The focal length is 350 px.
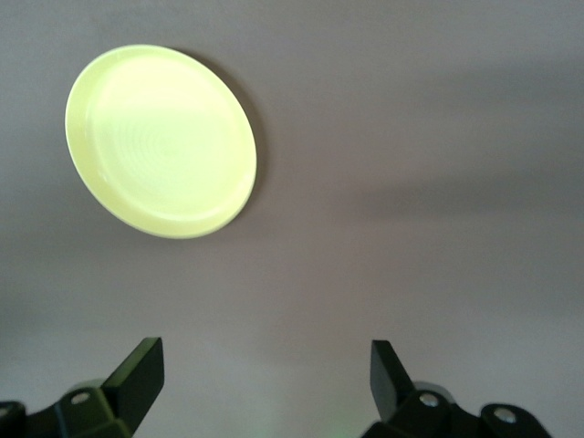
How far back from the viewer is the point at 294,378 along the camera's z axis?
483mm

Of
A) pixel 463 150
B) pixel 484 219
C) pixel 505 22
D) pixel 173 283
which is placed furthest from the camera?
pixel 173 283

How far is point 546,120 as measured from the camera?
304 mm

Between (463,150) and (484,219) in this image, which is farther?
(484,219)

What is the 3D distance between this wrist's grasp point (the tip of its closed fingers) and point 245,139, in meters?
0.216

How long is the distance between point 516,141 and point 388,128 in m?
0.115

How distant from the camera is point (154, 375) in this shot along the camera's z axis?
0.141 m

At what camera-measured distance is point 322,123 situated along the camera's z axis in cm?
32.4

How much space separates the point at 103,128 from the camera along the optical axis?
0.345 m

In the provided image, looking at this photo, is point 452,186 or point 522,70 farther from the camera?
point 452,186

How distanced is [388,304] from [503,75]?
0.843 feet

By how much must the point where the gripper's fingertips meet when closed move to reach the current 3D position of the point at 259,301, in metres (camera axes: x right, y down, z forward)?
(-0.031, 0.038, 0.264)

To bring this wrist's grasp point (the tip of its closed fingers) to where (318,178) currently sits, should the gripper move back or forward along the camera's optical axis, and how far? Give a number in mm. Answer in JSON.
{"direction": "forward", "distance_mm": 185}

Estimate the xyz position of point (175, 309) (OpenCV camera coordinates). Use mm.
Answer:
(-151, 114, 447)

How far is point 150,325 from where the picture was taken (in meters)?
0.465

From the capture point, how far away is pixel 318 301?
418 millimetres

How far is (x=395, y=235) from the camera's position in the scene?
369mm

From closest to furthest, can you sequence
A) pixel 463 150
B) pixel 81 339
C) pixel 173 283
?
pixel 463 150, pixel 173 283, pixel 81 339

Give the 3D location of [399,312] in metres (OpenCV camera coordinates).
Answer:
(0.123, 0.108, 0.414)

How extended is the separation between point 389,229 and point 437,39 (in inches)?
6.98

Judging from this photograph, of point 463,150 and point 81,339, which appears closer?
point 463,150

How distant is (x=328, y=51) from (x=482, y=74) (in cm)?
12.9

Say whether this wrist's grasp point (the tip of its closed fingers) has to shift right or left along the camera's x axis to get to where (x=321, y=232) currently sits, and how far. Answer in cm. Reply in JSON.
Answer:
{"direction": "right", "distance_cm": 4.0}

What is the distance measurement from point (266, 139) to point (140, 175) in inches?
5.49

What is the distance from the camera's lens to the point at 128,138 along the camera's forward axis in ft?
1.140

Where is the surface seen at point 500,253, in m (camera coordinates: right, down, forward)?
(0.215, 0.034, 0.366)

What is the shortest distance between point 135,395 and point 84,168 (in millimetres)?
303
